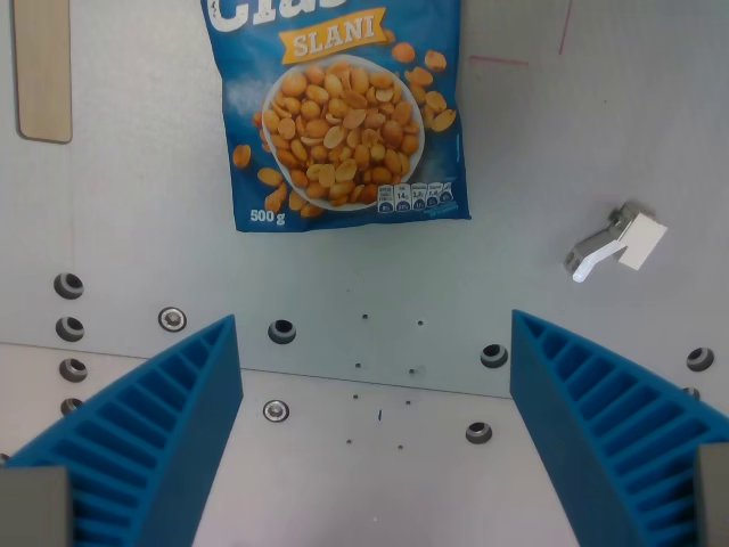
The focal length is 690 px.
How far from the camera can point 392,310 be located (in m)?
0.442

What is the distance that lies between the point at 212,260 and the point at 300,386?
104 millimetres

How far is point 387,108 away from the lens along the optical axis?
0.361 m

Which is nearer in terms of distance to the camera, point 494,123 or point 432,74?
point 432,74

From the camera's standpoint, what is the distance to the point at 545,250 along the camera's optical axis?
0.426 metres

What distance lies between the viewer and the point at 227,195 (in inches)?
16.23

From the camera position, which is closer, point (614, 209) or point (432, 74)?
point (432, 74)

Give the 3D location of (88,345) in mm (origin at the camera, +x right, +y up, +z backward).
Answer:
(-183, -43, -452)

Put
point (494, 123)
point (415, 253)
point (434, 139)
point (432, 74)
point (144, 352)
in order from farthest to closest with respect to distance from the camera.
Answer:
point (144, 352), point (415, 253), point (494, 123), point (434, 139), point (432, 74)

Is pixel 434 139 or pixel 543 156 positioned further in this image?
pixel 543 156

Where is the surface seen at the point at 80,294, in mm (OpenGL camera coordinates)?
(-182, -9, -439)

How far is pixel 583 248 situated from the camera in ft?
1.366

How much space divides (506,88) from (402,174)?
0.077m

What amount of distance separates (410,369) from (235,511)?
0.171 meters

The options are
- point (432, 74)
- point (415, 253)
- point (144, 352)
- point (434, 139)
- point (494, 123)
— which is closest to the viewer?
point (432, 74)

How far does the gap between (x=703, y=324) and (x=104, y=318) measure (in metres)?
0.385

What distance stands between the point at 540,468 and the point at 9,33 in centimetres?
43.0

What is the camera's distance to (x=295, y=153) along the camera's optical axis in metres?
0.380

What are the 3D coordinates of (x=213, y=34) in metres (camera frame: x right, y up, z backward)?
(-0.079, 0.126, -0.354)

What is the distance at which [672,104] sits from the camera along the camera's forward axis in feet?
1.287

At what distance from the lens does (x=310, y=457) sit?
1.591ft

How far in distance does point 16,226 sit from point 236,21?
19.1cm

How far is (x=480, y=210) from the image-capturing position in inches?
16.38
